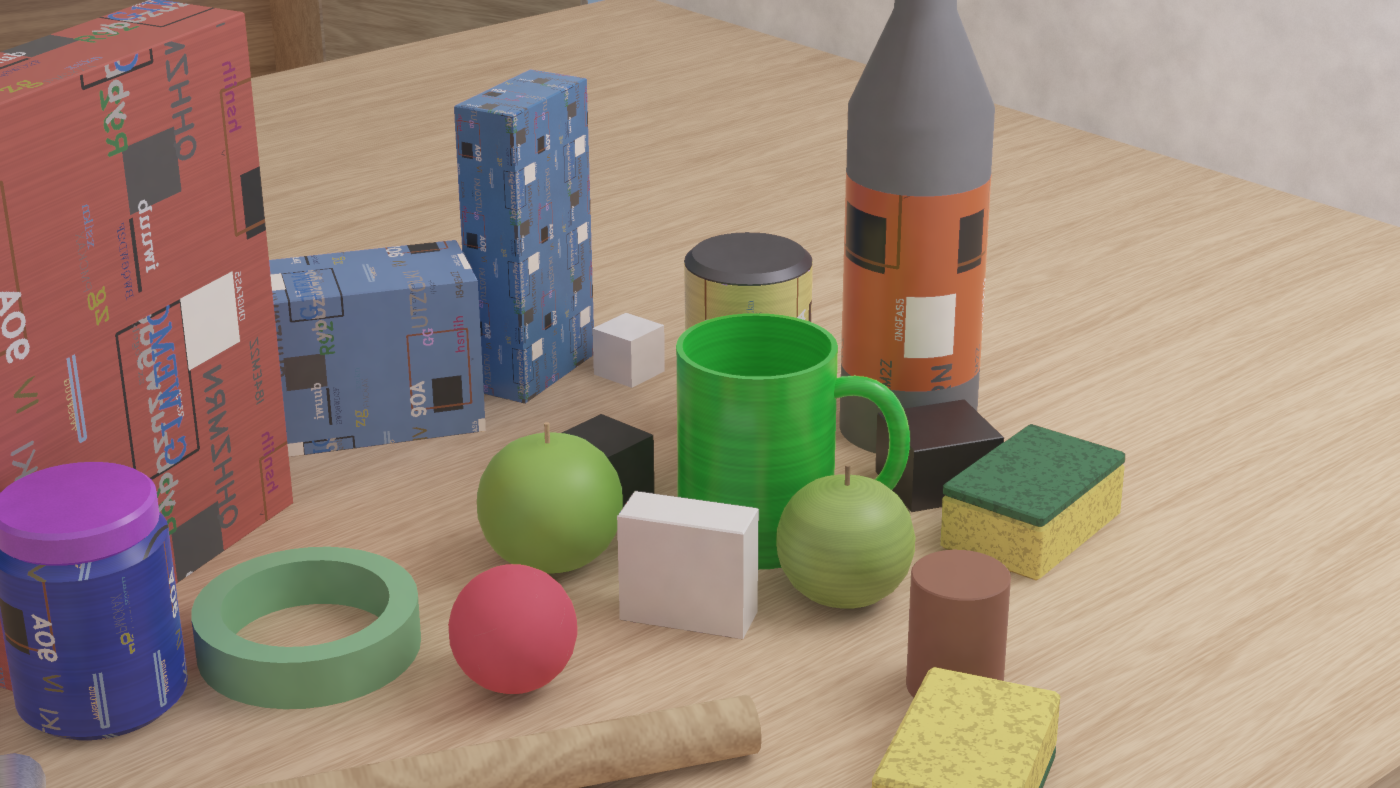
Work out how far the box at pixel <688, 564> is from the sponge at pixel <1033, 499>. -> 7 inches
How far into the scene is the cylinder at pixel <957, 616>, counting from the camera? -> 35 inches
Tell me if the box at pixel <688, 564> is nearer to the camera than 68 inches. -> yes
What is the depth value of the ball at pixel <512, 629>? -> 35 inches
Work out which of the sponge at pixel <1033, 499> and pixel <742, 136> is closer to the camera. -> the sponge at pixel <1033, 499>
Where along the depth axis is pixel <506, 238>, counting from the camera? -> 46 inches
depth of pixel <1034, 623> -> 39 inches
